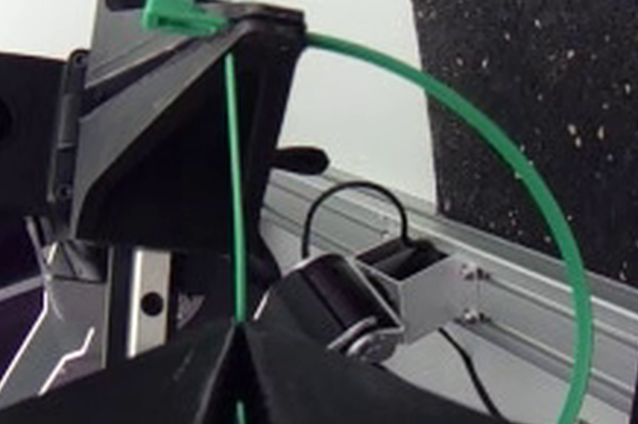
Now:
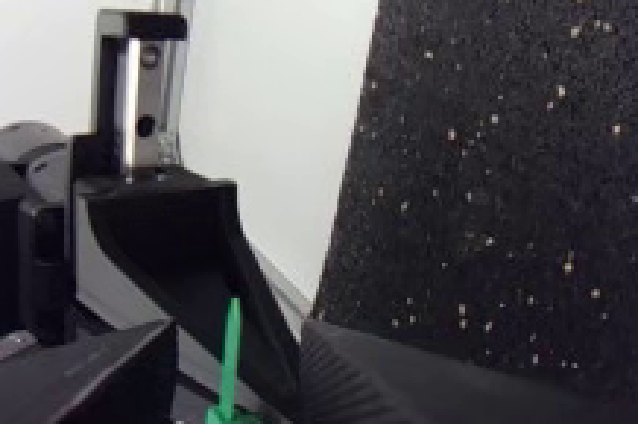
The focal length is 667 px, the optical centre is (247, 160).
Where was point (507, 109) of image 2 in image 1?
out of view
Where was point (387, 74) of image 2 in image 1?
out of view
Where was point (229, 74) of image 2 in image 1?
hidden
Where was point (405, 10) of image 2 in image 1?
out of view
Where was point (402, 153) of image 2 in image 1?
[464, 18]
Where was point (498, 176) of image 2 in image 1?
out of view
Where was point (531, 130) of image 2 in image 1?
out of view
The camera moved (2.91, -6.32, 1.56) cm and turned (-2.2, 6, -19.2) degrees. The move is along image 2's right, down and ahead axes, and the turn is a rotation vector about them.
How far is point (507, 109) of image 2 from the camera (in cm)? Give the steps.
Match in image 1: out of view, so can't triangulate
Depth ≈ 35.0 cm
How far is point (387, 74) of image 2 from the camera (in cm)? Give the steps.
Match in image 1: out of view, so can't triangulate
Depth ≈ 44.2 cm
